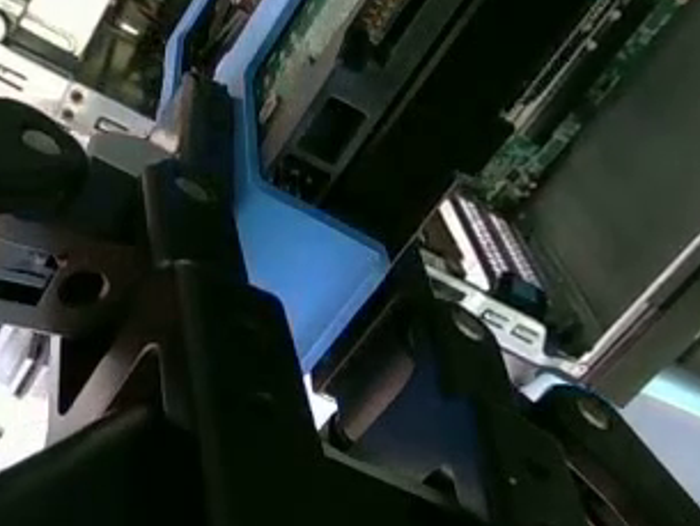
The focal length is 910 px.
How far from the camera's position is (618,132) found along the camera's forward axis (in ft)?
1.540

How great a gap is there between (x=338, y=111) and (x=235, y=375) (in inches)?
2.33

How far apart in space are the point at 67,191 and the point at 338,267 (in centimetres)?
4.2

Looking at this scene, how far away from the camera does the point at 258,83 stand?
0.510ft

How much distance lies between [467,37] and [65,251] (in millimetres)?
62

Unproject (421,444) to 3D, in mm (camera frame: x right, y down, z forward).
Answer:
(8, 22, 113)

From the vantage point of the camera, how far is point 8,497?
0.223ft

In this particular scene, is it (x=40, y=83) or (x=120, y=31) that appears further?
(x=120, y=31)

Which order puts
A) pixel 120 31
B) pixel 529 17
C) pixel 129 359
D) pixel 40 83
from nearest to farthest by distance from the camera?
pixel 129 359
pixel 529 17
pixel 40 83
pixel 120 31

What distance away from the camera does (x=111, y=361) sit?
9.8cm

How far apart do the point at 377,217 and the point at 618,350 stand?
267 mm

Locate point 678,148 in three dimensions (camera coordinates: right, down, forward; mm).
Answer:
(139, -50, 411)

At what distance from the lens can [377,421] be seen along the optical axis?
12.6cm

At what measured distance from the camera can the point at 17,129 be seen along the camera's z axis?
0.339ft

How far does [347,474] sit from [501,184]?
434 mm

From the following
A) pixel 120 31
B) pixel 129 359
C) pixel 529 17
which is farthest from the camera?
pixel 120 31

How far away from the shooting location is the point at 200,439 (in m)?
0.076

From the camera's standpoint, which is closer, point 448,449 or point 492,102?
point 448,449

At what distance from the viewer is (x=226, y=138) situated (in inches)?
5.46

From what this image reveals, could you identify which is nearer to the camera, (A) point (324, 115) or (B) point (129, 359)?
(B) point (129, 359)

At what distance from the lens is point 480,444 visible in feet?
0.332

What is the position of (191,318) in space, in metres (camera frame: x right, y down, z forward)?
(-0.016, 0.005, 0.088)
